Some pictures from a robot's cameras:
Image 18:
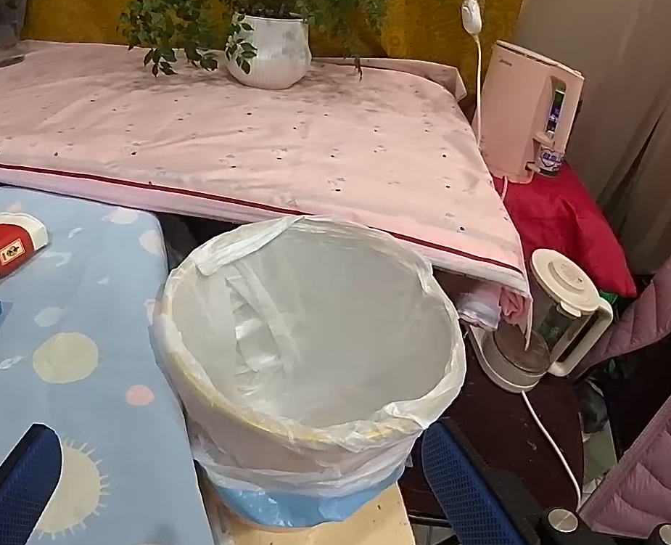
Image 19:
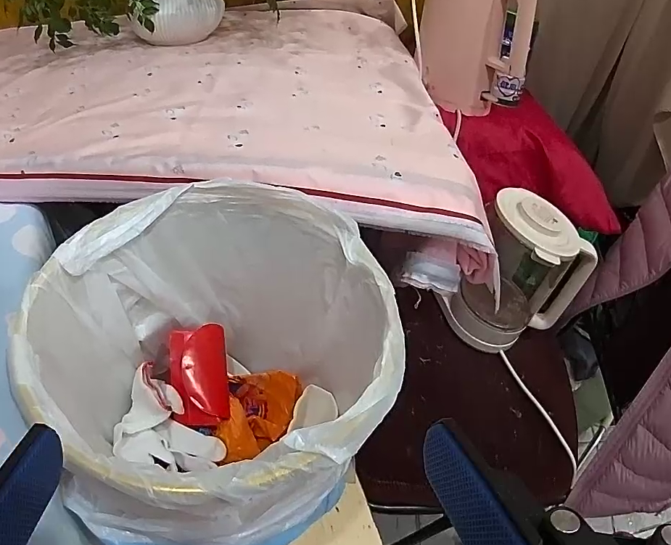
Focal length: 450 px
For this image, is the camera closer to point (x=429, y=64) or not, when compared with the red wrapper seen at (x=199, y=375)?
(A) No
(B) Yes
A
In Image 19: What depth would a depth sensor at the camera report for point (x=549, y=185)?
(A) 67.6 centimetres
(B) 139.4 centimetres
A
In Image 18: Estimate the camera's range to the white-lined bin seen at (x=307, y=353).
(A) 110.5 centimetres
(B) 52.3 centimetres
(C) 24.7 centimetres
B
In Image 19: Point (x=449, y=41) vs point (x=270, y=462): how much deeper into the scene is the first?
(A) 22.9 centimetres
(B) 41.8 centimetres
B
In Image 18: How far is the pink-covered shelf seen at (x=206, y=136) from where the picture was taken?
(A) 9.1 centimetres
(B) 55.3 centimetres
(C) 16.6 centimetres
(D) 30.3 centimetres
B
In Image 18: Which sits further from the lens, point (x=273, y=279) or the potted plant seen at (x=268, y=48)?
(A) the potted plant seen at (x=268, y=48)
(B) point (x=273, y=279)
A
